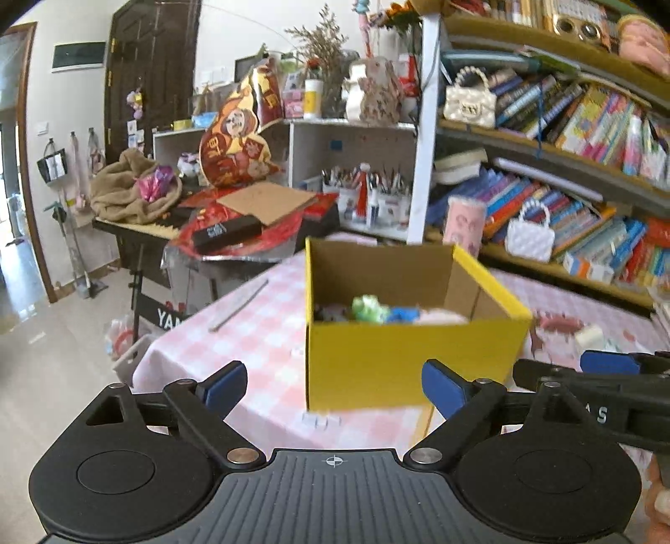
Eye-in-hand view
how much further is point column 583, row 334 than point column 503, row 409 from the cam 31.4 centimeters
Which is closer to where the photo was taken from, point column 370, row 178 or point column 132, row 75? Point column 370, row 178
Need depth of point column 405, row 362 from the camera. 29.6 centimeters
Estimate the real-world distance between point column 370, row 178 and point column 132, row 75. 188.1 centimeters
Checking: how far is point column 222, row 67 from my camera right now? 112.5 centimeters
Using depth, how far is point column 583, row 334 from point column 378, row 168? 85.8 centimeters
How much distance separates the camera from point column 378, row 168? 104.1 centimeters
